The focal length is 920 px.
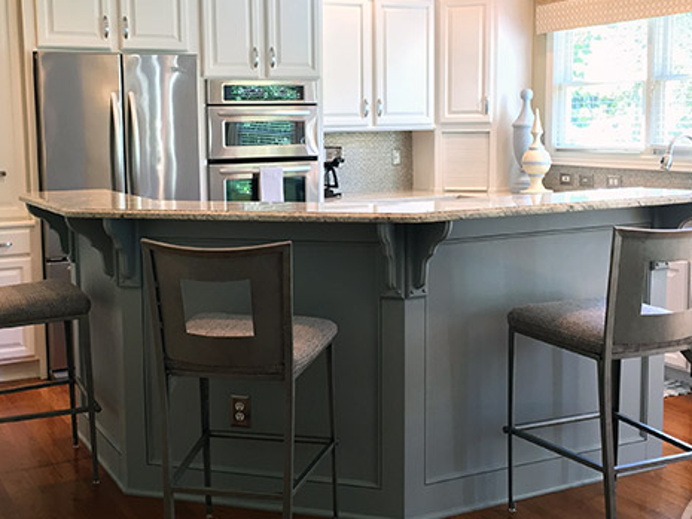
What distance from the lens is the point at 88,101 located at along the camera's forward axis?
4711mm

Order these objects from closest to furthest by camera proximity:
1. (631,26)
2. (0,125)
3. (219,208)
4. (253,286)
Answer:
(253,286) < (219,208) < (0,125) < (631,26)

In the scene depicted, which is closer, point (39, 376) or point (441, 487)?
point (441, 487)

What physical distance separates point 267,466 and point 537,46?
13.0 feet

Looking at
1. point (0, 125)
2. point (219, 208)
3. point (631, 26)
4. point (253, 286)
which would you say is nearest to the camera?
point (253, 286)

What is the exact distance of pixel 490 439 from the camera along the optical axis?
321 centimetres

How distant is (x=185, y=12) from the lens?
16.4 ft

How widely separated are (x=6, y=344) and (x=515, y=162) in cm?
337

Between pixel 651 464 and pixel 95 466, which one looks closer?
pixel 651 464

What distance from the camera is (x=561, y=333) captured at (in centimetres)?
286

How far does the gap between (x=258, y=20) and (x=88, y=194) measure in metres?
2.08

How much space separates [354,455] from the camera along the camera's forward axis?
3.08 meters

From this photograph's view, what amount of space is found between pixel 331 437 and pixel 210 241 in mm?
760

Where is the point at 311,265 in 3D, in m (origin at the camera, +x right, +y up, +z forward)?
(-0.11, -0.02, 3.03)

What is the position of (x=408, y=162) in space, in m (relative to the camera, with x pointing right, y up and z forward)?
(0.44, 0.68, 6.48)

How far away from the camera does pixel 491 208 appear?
2.84 metres

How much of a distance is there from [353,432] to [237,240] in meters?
0.74

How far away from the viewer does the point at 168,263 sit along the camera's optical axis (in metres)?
2.49

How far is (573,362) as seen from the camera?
334 cm

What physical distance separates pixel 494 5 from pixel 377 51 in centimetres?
83

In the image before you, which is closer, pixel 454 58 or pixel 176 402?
pixel 176 402

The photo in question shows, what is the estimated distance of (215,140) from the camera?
5119 mm

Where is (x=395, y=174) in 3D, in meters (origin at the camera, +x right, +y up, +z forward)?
(0.34, 0.59, 6.45)
